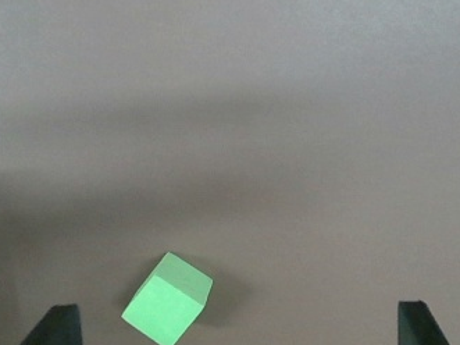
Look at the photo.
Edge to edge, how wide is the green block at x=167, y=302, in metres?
0.062 m
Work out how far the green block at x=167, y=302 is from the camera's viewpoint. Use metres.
0.522 m
